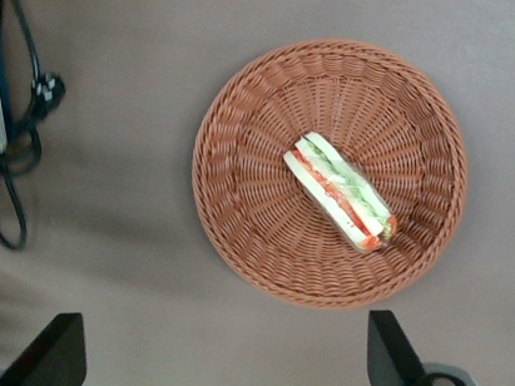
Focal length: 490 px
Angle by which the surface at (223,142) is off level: 60 degrees
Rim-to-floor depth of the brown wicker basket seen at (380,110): 43 millimeters
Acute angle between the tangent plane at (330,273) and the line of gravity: 37 degrees
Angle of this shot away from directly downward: 15 degrees
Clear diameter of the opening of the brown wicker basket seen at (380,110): 273 millimeters
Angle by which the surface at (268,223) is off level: 3 degrees
